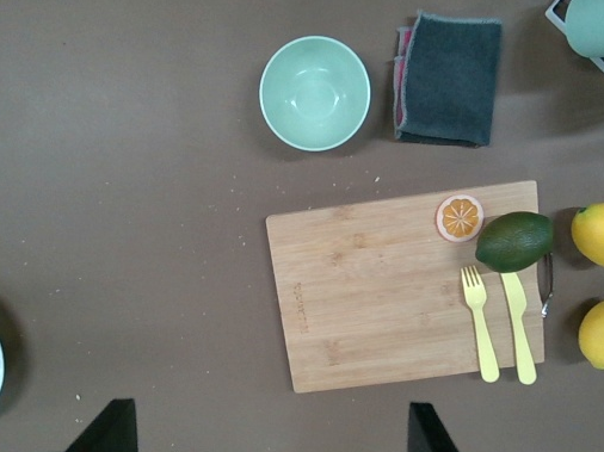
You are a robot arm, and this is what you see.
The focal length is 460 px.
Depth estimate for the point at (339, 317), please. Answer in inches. 22.9
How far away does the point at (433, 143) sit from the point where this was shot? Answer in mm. 558
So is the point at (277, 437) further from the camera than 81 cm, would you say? no
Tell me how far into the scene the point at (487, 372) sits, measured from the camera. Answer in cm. 57.9
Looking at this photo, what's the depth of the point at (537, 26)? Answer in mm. 535
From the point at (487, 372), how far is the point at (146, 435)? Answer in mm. 473
